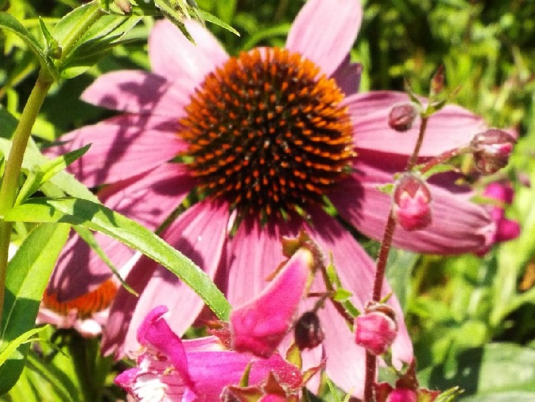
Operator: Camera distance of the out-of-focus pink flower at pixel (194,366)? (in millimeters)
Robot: 167 mm
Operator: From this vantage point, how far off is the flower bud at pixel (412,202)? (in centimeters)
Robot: 17.7 cm
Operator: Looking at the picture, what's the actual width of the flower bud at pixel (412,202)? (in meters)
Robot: 0.007 m
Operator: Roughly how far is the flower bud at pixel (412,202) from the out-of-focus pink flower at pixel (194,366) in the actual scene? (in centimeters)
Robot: 5.0 cm
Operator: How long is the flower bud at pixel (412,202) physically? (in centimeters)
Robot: 1.1 cm
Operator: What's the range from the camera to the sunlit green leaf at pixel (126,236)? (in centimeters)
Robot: 16.5 cm
